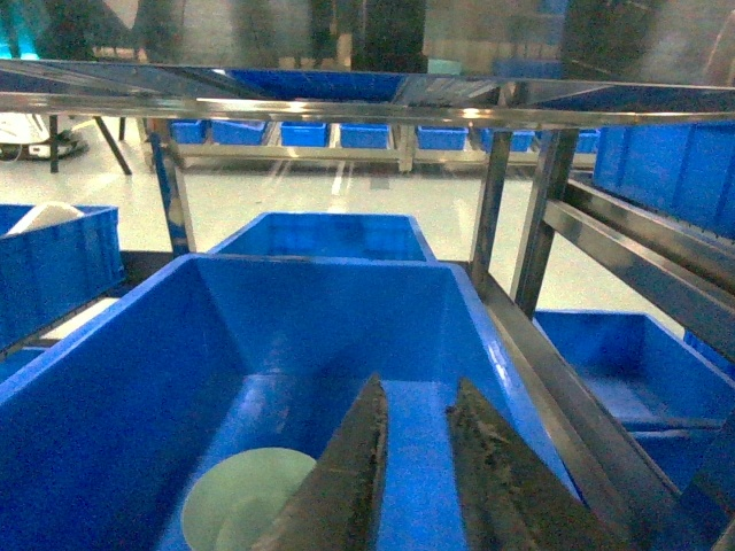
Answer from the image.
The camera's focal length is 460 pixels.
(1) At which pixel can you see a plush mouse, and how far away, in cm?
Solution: I can't see the plush mouse here.
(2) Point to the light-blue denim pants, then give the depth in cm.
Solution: No light-blue denim pants in view, so I can't say.
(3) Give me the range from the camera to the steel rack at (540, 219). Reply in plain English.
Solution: Depth: 95.0 cm.
